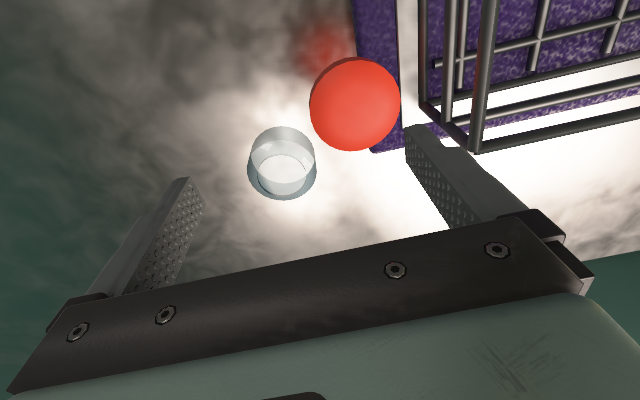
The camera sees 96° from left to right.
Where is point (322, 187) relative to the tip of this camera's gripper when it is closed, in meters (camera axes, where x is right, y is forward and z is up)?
(0.014, 0.224, 0.000)

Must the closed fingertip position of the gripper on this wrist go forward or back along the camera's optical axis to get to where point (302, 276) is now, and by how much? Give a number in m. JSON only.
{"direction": "back", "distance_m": 0.088}

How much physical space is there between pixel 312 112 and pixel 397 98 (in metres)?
0.065

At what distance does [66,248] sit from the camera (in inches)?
15.93

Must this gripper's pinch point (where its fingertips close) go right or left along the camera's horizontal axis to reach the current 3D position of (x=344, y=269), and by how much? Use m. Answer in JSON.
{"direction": "right", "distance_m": 0.016}

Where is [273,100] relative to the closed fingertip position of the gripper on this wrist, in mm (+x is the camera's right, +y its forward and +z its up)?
(-39, 155, 89)

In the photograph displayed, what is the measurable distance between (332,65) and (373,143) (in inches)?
2.67

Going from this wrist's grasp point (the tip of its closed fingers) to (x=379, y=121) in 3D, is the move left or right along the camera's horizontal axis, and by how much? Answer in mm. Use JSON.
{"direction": "right", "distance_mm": 57}

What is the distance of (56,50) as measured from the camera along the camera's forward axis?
26.6 cm

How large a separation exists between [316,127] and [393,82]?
6.5 centimetres

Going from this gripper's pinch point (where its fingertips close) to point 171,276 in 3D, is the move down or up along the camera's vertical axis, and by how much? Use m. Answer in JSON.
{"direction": "down", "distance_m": 0.048}

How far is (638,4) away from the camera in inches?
10.40

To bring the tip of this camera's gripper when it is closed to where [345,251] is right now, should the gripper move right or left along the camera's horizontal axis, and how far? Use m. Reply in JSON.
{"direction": "right", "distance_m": 0.017}

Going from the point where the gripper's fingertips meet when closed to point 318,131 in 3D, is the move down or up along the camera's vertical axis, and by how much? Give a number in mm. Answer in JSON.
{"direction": "up", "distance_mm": 37}

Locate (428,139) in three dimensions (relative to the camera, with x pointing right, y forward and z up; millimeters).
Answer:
(47, 126, 26)

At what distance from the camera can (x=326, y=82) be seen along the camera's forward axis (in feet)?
0.673

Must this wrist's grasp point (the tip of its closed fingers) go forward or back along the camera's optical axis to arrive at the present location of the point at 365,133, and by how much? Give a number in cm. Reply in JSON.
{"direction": "forward", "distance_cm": 7.5}

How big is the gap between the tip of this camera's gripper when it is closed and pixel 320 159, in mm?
203

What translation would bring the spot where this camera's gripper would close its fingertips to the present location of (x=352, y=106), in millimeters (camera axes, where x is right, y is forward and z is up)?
(35, 61, 52)

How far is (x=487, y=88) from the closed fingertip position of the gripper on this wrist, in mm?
135
